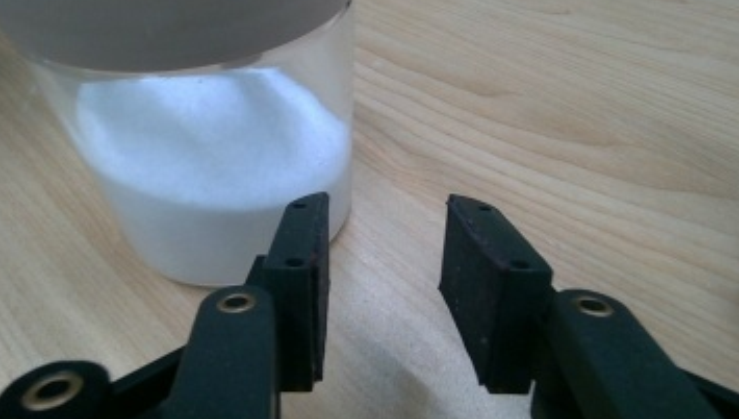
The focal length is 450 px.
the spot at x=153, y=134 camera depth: 9.3 cm
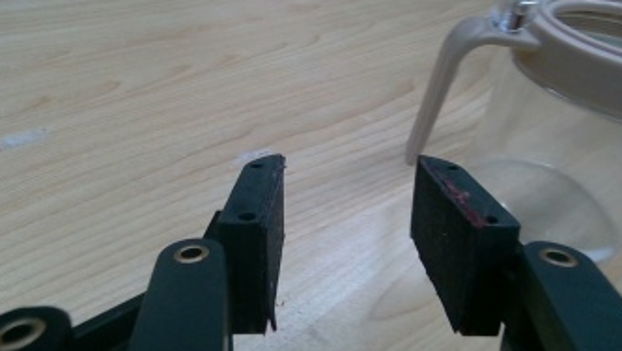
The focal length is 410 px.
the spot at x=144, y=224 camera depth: 18.2 cm
